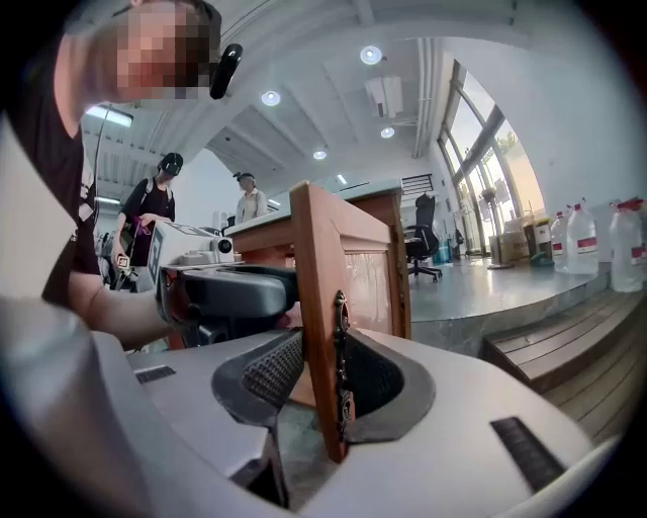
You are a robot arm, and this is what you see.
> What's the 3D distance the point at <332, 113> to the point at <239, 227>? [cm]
693.8 cm
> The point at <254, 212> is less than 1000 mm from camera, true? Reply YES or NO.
NO
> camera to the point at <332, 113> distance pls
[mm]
4784 mm
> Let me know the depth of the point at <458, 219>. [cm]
395.0 cm
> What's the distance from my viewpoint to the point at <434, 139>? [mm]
4157 mm
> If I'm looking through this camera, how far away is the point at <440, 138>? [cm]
400.9 cm
